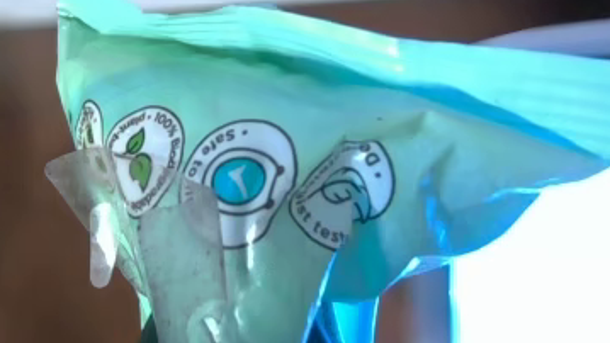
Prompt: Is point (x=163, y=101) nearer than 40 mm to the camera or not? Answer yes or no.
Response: no

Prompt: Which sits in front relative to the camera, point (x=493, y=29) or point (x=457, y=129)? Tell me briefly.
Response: It's point (x=457, y=129).

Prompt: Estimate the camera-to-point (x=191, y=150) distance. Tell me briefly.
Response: The depth is 81 mm.

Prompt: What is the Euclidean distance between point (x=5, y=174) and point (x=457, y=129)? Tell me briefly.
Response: Approximately 380 mm.

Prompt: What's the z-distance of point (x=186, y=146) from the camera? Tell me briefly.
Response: Depth: 82 mm.

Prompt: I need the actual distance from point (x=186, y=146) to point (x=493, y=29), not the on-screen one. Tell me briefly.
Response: The distance is about 185 mm.

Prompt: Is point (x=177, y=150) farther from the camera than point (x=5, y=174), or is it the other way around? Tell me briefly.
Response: Point (x=5, y=174), it's more distant.

